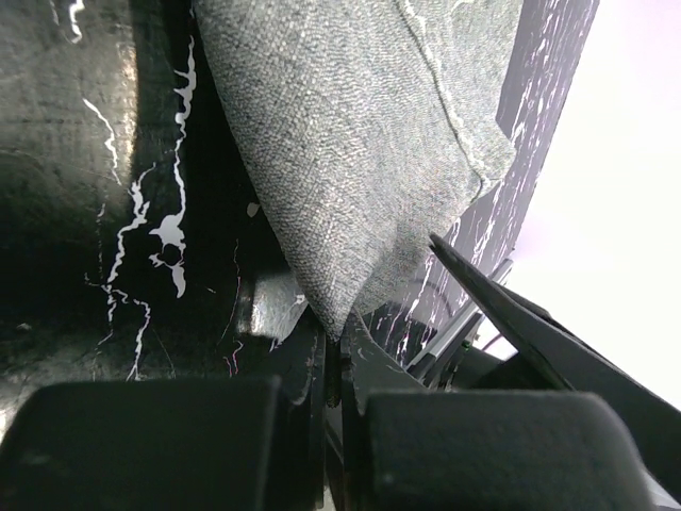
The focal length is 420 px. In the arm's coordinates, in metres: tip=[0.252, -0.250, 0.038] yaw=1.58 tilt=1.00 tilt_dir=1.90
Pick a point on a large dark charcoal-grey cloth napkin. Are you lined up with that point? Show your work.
Large dark charcoal-grey cloth napkin: at (360, 103)
Where the gripper would land if it went straight down: (275, 284)
Offset right in the picture ≈ 0.026 m
Offset up in the picture ≈ 0.066 m
Picture right, in the arm's axes = (cos(yaw), sin(yaw)) = (cos(1.58), sin(1.58)) = (-0.009, 1.000)
Picture up, in the arm's axes = (-sin(yaw), cos(yaw)) = (-1.000, -0.009)
Move = offset right × picture right + offset up × picture up = 0.026 × (-0.009, 1.000) + 0.066 × (-1.000, -0.009) = (-0.066, 0.025) m
Goal = tip + move = (0.252, -0.250) + (-0.066, 0.025) = (0.186, -0.225) m
Distance to move = √((-0.066)² + 0.025²) = 0.071 m
Lined up (within 0.02 m)? 0.071 ≥ 0.02, so no
